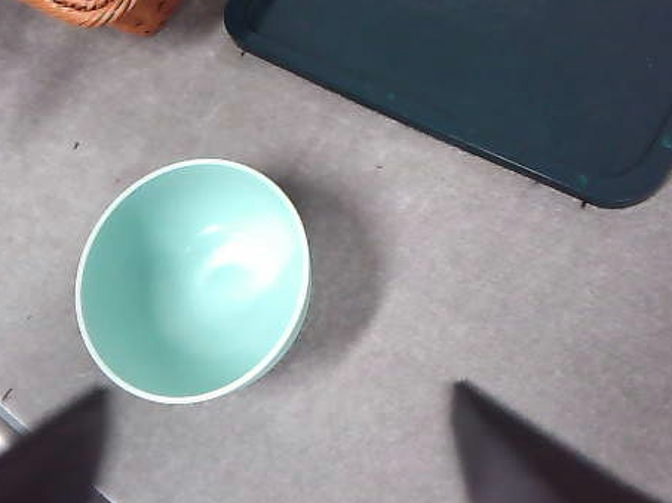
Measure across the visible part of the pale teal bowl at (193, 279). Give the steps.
Actual size ~ 12.2 cm
Edges: (192, 160), (192, 401)
Size in the image = 401 - 160 = 241 px
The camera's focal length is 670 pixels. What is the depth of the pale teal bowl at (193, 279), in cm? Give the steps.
Depth = focal length * actual size / size in the image = 670 * 12.2 / 241 = 33.9 cm
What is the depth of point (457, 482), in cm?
30.4
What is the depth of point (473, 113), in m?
0.35
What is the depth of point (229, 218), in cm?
36.8
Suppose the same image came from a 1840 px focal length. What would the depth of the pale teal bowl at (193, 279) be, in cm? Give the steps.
Depth = focal length * actual size / size in the image = 1840 * 12.2 / 241 = 93.1 cm
